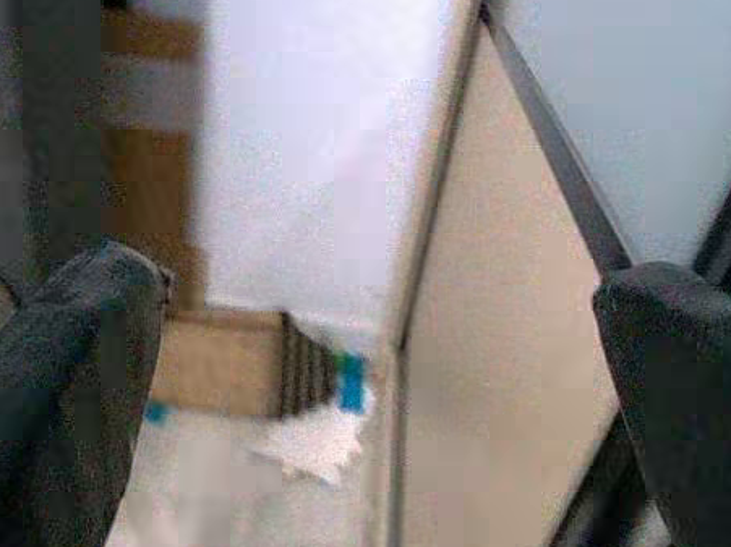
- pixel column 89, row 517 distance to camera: 71 millimetres
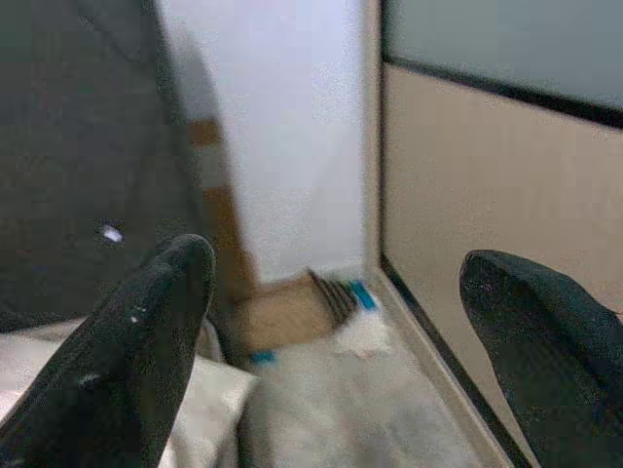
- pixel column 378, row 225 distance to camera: 1152 millimetres
